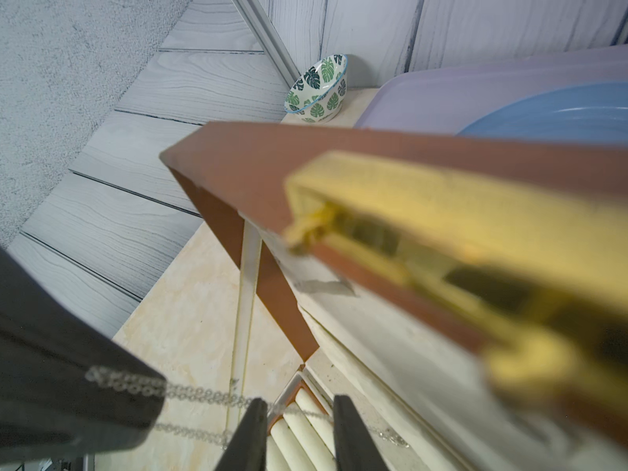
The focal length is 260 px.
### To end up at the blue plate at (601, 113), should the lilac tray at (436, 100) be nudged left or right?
right

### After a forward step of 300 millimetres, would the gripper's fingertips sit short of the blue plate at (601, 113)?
nope

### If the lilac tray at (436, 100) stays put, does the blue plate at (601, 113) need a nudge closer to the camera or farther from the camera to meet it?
farther

